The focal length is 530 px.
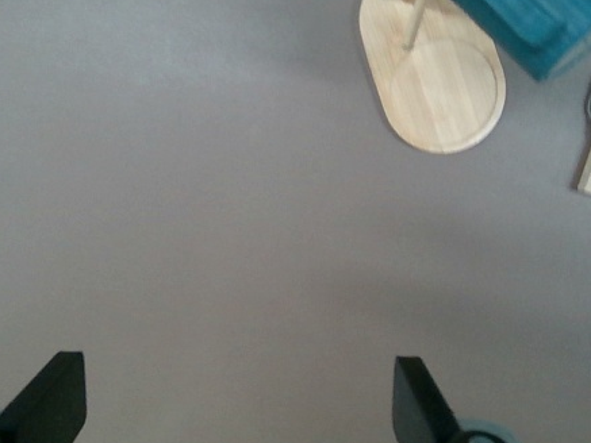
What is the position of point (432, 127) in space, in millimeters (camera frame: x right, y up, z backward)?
(156, 108, -599)

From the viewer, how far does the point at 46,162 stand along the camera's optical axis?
0.626 m

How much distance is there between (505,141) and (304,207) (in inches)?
9.57

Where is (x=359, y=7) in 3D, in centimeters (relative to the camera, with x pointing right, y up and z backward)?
(7.2, 24.4, -58.4)

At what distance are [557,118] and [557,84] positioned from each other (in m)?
0.038

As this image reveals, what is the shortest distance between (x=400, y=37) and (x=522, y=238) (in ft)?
0.901

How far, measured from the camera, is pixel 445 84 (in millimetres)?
590

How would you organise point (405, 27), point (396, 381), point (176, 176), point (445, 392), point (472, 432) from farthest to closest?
point (445, 392) > point (176, 176) > point (405, 27) > point (396, 381) > point (472, 432)

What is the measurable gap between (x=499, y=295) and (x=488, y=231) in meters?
0.079

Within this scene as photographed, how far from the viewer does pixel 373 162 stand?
2.021ft

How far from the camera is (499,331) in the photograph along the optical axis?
0.650 metres

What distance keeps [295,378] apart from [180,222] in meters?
0.243

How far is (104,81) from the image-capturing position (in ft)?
1.989

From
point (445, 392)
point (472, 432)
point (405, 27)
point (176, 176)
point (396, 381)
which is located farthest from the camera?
point (445, 392)

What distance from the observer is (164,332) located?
2.176ft

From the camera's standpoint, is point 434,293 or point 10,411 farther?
point 434,293

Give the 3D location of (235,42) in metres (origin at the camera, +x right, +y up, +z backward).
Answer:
(-0.069, 0.208, -0.594)

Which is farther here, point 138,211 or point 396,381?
point 138,211

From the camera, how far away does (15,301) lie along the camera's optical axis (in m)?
0.661

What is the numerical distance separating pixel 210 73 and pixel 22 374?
461 mm

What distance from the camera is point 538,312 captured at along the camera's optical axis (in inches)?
25.35

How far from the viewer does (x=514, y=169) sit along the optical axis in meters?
0.613

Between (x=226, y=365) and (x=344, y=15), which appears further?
(x=226, y=365)
